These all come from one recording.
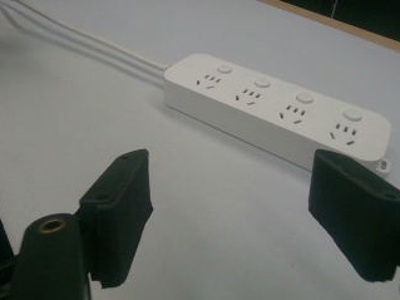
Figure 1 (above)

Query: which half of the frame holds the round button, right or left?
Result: right
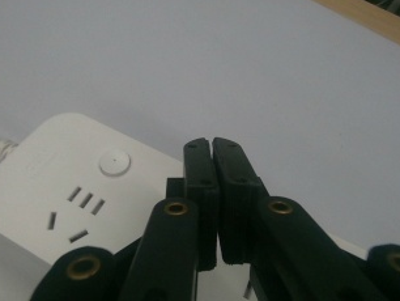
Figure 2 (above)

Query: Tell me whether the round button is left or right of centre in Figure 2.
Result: left
